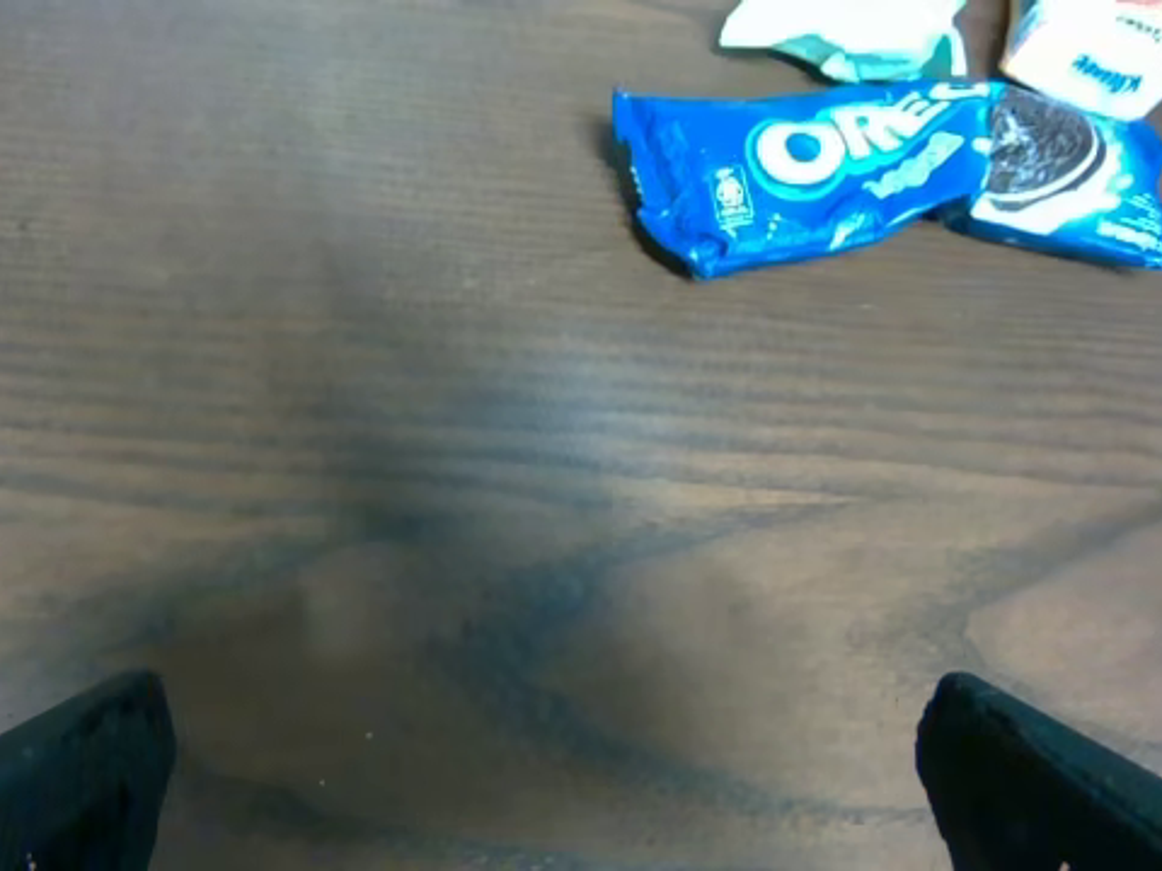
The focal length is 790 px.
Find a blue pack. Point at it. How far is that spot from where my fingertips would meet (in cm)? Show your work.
Where the fingertips would meet: pixel (532, 715), depth ≈ 9.5 cm
Blue pack: pixel (780, 180), depth ≈ 21.6 cm
Forward = object depth - fingertip depth = 21.6 - 9.5 = 12.1 cm
Right of the fingertips ≈ 6.7 cm
Down from the fingertips ≈ -10.4 cm
Straight-line distance = sqrt(forward^2 + right^2 + down^2) = sqrt(12.1^2 + 6.7^2 + (-10.4)^2) = 17.3 cm
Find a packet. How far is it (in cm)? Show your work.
Position in the image: (870, 39)
Opposite edges: (720, 41), (962, 41)
Size in pixels = 962 - 720 = 242 px
Physical size ≈ 7.6 cm
Distance = focal length * physical size / size in pixels = 790 * 7.6 / 242 = 24.8 cm
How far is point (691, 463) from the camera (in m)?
0.202
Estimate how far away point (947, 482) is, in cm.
21.3
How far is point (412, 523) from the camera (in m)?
0.183
